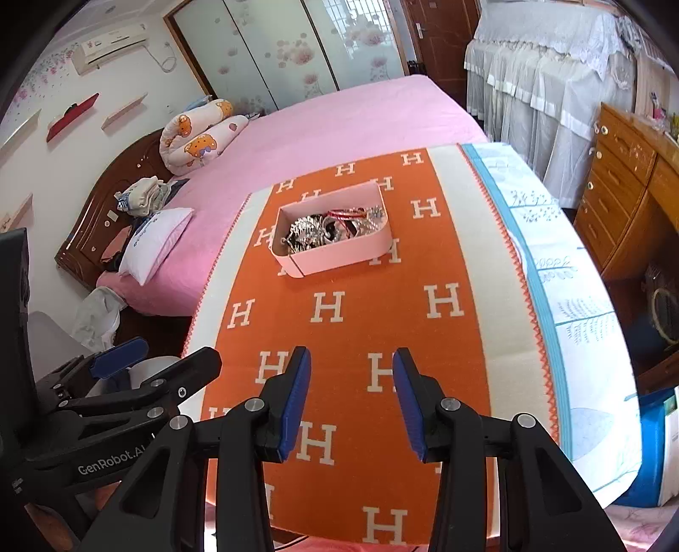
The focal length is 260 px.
Q1. How far does the point at (478, 104) sit from the point at (427, 219) in inches?
A1. 83.6 inches

Q2. How much extra depth does the point at (533, 137) have over the point at (207, 414) in inches?
A2. 26.9 inches

Q3. How far into the scene is the point at (327, 187), counting from the camera in inches?
A3. 20.4 inches

Q4. Has the point at (427, 219) got more than 29 inches of space between it and the camera? Return a boolean.
A4. False

Q5. how far away is the point at (478, 104) from the camera in this shot
(Unit: inches)
A5. 62.3 inches

Q6. I'd like the distance from the camera to the point at (309, 483). (Unit: inches)
A6. 8.9 inches

Q7. So is the point at (152, 381) further from the camera than 1.7 inches, would you say? Return a boolean.
A7. True

